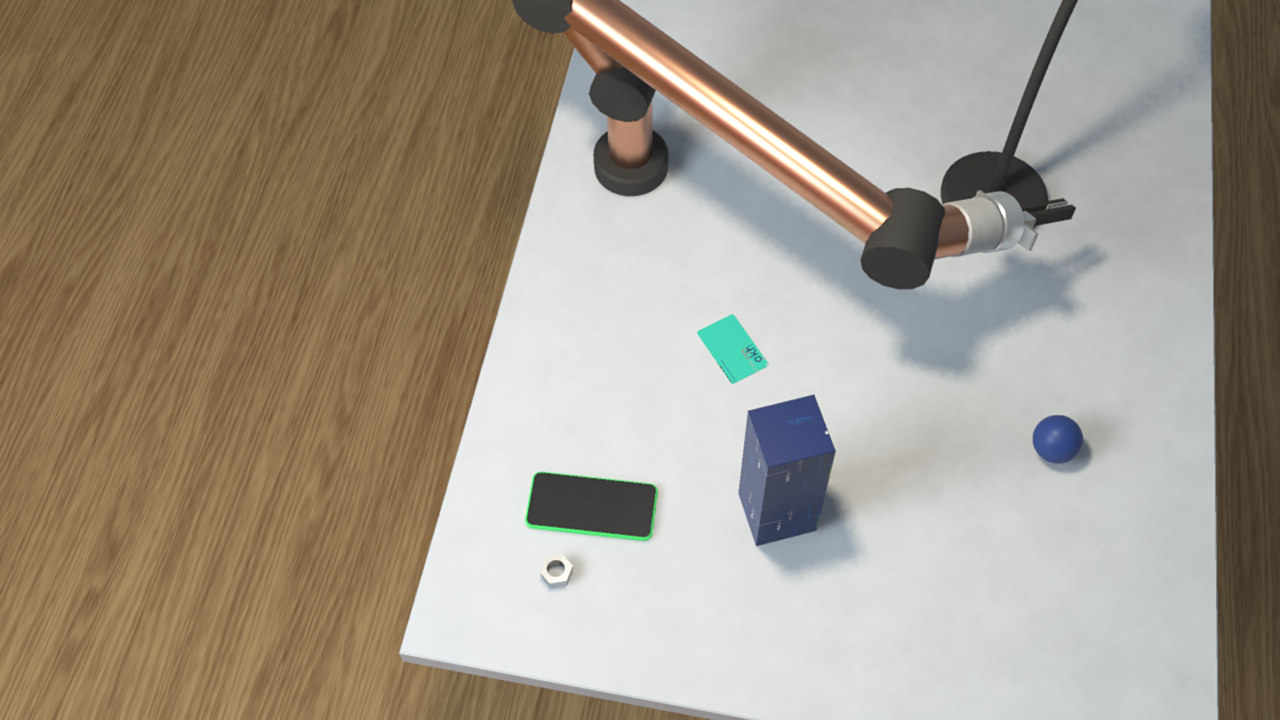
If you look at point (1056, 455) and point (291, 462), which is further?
point (291, 462)

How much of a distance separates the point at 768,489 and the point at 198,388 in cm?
157.8

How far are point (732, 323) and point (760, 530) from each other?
0.986 feet

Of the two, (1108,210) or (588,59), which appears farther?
(1108,210)

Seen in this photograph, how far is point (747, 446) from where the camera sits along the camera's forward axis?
1.516 m

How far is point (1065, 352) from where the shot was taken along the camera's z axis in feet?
5.689

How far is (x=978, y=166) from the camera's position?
1.857m

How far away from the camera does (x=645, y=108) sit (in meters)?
1.704

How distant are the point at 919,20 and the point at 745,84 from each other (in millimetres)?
276

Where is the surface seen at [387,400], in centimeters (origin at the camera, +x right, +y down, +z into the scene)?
(-48.0, 7.7, 269.9)

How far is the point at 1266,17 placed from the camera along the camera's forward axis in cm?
316.8

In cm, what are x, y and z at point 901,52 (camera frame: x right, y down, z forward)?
(36.5, -42.9, 198.2)

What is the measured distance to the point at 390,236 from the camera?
289.1 cm

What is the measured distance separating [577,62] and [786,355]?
54.5 cm

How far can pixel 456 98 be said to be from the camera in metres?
3.074

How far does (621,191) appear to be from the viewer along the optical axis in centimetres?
184.9

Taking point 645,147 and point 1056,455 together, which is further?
point 645,147
